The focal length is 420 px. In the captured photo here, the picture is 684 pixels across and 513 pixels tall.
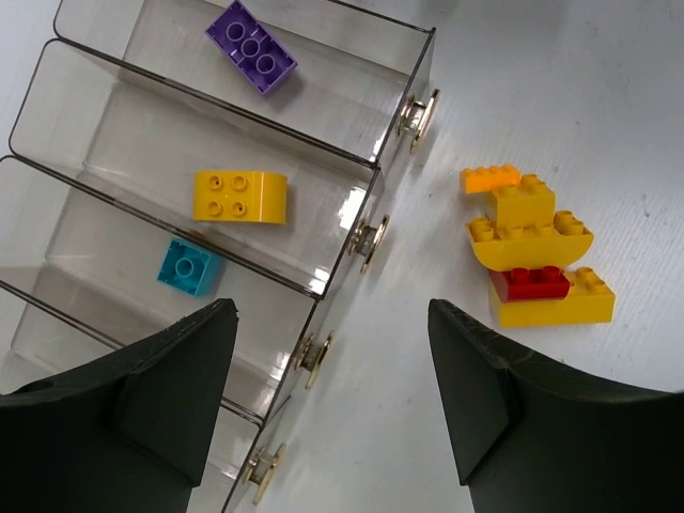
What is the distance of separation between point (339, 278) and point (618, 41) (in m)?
0.235

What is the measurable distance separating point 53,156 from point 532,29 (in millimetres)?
338

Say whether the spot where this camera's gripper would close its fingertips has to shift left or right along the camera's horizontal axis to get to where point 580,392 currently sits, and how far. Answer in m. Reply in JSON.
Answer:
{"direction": "right", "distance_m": 0.044}

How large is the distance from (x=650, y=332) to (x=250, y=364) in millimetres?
267

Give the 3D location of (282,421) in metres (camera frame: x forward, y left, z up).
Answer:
(0.299, 0.045, -0.114)

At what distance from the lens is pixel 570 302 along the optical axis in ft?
0.784

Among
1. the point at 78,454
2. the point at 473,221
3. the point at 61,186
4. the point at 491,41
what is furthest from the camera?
the point at 61,186

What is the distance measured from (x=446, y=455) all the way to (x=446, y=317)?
0.661 feet

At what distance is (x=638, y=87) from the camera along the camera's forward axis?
26.4 centimetres

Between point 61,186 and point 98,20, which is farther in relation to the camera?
point 61,186

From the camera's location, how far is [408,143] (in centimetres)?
28.4

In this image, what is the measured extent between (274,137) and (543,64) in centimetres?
18.7

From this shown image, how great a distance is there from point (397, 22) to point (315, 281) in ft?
0.547

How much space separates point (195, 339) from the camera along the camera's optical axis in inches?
4.41

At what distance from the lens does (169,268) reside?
288 mm

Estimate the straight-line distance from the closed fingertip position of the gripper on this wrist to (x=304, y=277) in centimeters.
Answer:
14.7

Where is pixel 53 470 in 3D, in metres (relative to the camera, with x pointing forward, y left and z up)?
(0.061, 0.043, -0.031)

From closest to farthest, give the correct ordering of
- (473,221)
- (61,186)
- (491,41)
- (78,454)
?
(78,454) < (473,221) < (491,41) < (61,186)

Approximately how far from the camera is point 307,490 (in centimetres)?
29.7

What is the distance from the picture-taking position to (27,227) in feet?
0.987

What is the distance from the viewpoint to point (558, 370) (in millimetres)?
82

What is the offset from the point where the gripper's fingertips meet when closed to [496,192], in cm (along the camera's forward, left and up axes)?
(9.1, -9.3, 5.6)

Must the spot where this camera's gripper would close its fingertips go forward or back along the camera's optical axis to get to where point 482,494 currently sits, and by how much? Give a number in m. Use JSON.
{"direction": "back", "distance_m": 0.056}

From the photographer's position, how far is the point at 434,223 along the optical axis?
283 mm

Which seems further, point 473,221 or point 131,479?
point 473,221

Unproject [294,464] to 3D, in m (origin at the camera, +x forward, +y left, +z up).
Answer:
(0.298, 0.036, -0.144)

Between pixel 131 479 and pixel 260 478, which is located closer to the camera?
pixel 131 479
